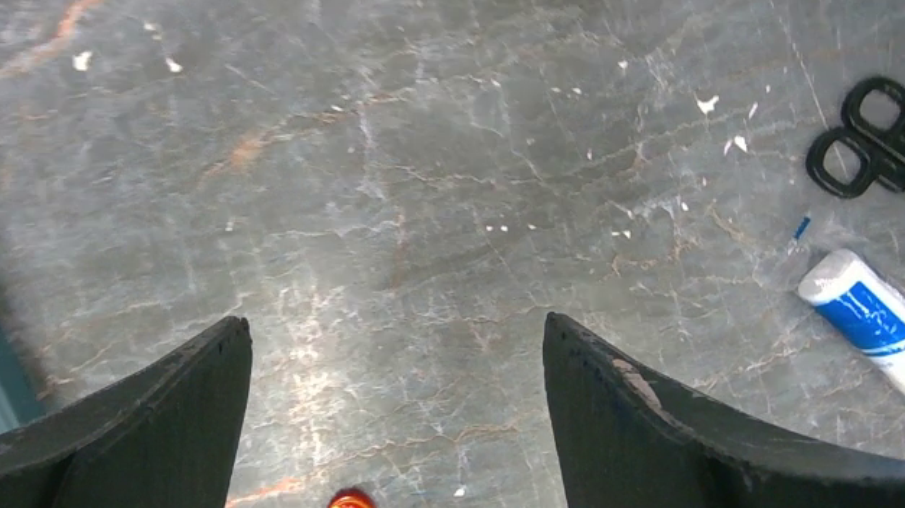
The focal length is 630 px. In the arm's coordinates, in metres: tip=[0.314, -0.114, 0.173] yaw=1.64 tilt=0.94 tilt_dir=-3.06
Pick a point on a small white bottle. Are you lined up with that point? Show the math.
Small white bottle: pixel (904, 338)
Where the gripper would land if lowered vertically: (405, 309)
Offset right in the image ≈ 0.223 m
Offset up in the image ≈ -0.014 m
Image right, in the arm's axes = (cos(yaw), sin(yaw)) = (cos(1.64), sin(1.64)) = (-0.069, 0.998)
Image up, in the arm's axes = (-sin(yaw), cos(yaw)) = (-0.998, -0.069)
Move = offset right · image right + offset up · image up = 0.223 · (-0.069, 0.998) + (-0.014) · (-0.998, -0.069) = (-0.001, 0.224) m
Target = tip + move = (0.314, -0.114) + (-0.001, 0.224) = (0.313, 0.110) m
Distance to move = √((-0.001)² + 0.224²) = 0.224 m
Lined up (within 0.02 m)? 0.224 ≥ 0.02, so no
